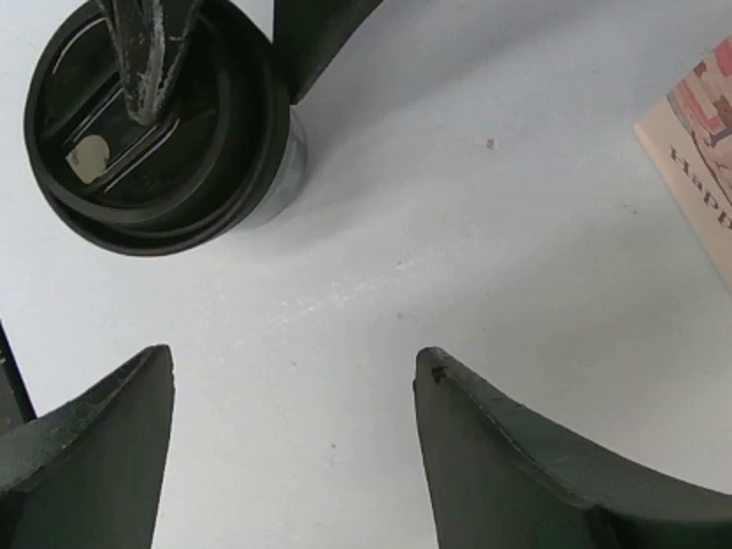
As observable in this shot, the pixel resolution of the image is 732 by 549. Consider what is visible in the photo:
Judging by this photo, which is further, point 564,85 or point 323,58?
point 564,85

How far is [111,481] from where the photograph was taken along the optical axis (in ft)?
0.320

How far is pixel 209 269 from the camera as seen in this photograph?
0.309m

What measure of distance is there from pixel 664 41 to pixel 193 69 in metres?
0.187

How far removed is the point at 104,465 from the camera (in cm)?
9.4

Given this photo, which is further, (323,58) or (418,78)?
(418,78)

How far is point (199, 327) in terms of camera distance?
310 millimetres

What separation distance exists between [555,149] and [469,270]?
0.059 meters

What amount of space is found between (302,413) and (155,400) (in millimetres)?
180

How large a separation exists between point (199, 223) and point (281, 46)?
62mm

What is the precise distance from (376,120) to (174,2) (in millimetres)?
154

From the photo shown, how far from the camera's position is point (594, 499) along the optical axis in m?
0.072

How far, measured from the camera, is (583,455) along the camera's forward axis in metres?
0.090

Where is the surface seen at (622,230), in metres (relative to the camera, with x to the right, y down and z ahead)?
(0.101, -0.017, 0.282)

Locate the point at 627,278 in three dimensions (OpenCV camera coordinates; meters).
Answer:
(0.102, 0.001, 0.282)

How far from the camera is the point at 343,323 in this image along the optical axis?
0.983ft

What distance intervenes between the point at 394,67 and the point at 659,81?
10.4 centimetres

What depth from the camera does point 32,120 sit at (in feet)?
0.661

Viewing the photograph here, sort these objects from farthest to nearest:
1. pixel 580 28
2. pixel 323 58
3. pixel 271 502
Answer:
pixel 271 502 → pixel 580 28 → pixel 323 58

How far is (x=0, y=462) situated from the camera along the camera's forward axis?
8.1 cm

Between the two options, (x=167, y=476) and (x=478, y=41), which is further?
(x=167, y=476)

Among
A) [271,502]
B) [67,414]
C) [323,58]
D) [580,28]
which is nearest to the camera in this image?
[67,414]

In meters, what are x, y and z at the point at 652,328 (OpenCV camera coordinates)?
(0.112, 0.021, 0.280)
